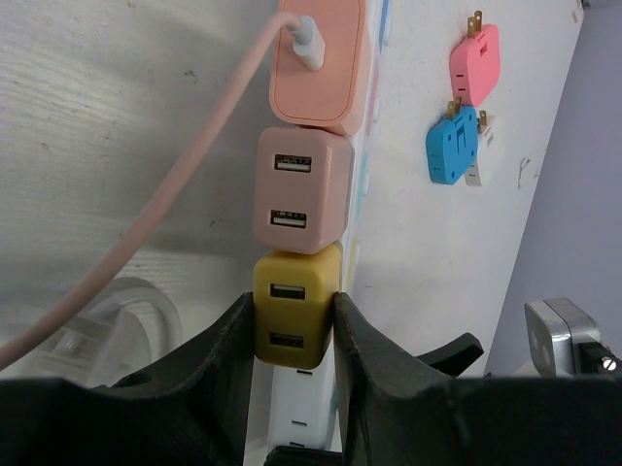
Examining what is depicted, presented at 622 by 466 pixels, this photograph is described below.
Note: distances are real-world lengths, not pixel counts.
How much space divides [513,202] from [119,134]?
517mm

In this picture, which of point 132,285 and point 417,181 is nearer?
point 132,285

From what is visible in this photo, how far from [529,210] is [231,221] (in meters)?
0.549

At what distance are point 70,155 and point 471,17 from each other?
320 millimetres

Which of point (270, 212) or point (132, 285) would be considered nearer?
point (270, 212)

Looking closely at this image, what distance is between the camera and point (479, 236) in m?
0.462

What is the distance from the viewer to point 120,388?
69mm

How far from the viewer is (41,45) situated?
129mm

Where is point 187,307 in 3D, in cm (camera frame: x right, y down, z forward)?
(-6.6, 3.6, 19.3)

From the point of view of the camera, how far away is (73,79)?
0.137 m

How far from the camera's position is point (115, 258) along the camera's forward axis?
4.48 inches

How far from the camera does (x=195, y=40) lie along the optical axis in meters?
0.165

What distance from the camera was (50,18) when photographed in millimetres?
129

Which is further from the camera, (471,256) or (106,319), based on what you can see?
(471,256)

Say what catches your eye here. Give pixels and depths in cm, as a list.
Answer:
- yellow plug (290, 291): 12.9 cm
- pink plug (301, 188): 12.3 cm

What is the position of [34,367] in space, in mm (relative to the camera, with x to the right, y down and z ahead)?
(-112, 52, 148)

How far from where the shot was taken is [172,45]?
6.26 inches

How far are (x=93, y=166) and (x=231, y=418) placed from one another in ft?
0.366
